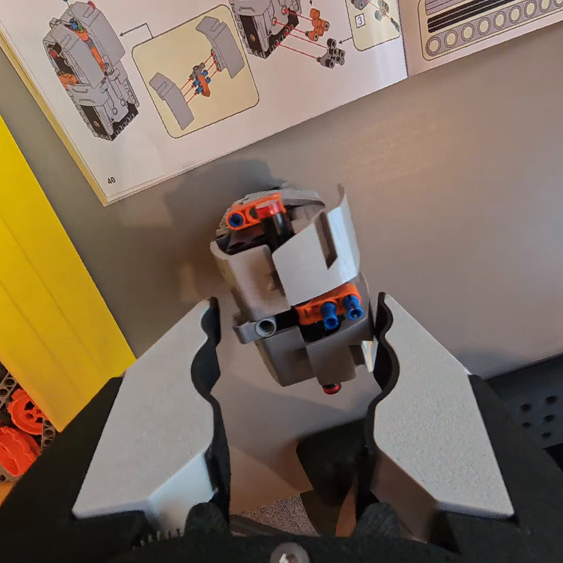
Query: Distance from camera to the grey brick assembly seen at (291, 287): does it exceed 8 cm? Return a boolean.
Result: True
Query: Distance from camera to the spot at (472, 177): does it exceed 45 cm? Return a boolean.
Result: False
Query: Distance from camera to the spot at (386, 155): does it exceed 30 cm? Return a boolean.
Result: False
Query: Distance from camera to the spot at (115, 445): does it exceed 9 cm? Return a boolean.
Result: False
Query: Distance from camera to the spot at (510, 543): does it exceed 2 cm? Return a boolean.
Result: True
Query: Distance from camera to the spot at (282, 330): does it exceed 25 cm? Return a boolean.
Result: False
